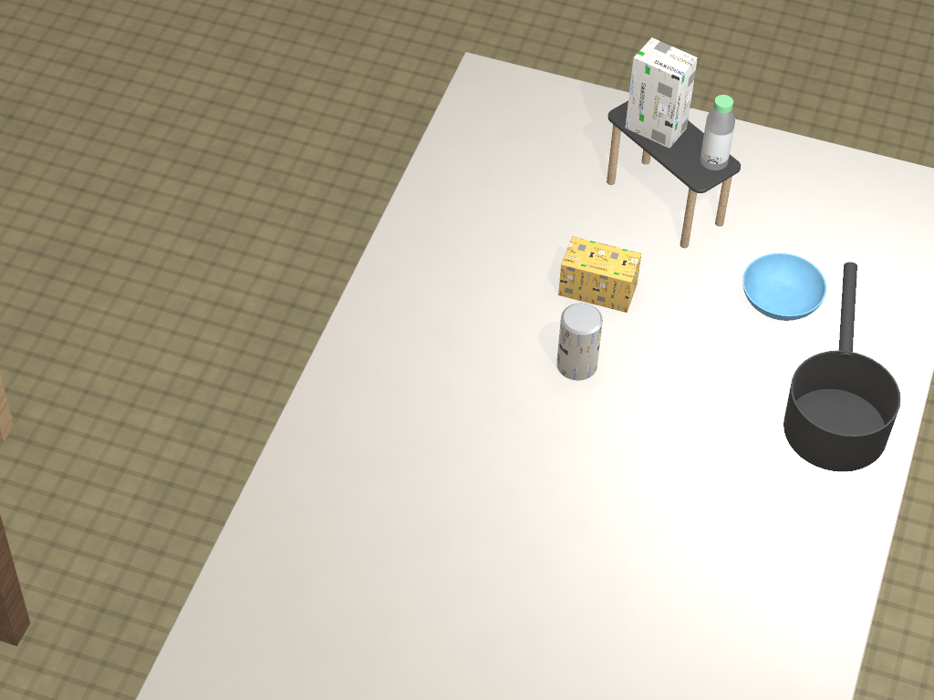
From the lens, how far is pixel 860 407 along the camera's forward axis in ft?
10.39

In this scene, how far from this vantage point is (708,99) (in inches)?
179.89

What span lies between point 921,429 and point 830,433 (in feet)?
3.34

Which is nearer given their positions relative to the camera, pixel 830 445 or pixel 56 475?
pixel 830 445

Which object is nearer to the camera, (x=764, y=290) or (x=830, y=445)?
(x=830, y=445)

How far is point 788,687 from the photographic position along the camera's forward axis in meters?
2.84

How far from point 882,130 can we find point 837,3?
1.453ft

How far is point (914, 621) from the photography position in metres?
3.69

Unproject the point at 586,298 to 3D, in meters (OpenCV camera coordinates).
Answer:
(0.198, -0.086, 3.291)

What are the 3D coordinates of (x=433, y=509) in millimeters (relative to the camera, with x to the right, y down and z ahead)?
(-51, 243, 3026)

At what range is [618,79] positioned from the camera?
4605 millimetres

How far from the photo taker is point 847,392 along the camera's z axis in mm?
3185

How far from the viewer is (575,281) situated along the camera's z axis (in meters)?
3.27

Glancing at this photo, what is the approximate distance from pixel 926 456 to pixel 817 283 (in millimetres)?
779

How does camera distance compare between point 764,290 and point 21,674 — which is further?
point 21,674

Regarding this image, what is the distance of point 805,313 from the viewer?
3.24 metres

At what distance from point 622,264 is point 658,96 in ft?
0.93

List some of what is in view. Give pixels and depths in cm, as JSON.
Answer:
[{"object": "box", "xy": [599, 274], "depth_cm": 323.6}, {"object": "pot", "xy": [841, 400], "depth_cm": 317.4}]
